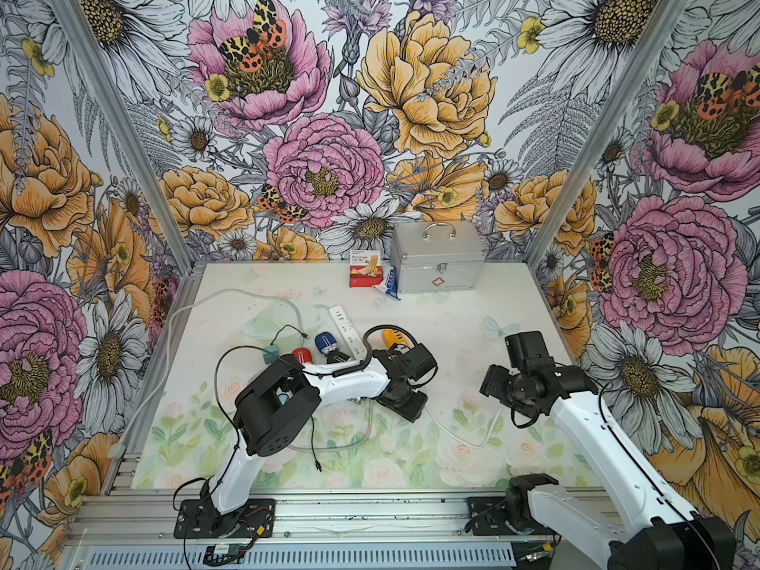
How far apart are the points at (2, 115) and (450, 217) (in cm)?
104.6
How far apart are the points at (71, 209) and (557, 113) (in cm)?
113.8
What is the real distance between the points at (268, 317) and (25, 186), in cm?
62.2
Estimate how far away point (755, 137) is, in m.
0.590
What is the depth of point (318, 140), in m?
0.948
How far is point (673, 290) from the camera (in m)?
0.740
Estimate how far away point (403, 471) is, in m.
0.817
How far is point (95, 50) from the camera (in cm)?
77.4
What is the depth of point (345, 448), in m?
0.850
